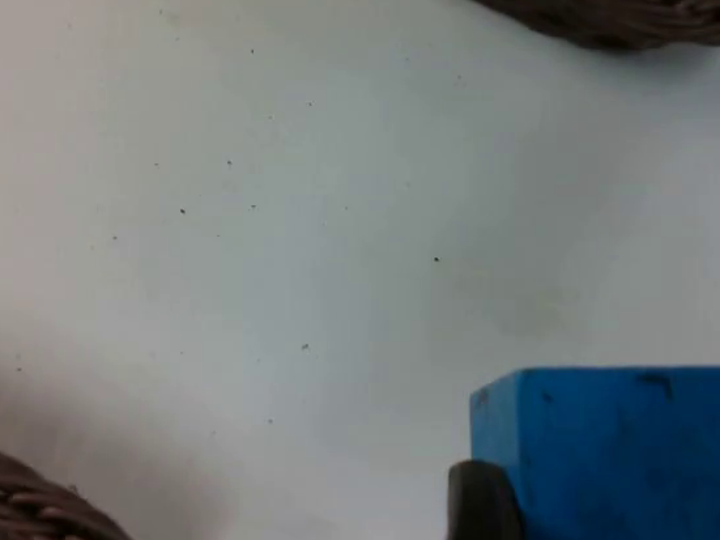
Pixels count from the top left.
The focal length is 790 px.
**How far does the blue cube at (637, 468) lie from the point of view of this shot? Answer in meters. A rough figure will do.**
0.10 m

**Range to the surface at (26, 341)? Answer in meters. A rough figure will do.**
0.28 m

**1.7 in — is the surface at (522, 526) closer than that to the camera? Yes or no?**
no

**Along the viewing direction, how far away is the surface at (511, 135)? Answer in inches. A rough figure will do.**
12 in

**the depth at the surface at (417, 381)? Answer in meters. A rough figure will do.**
0.29 m

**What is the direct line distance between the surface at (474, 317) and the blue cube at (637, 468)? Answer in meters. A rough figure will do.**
0.19 m

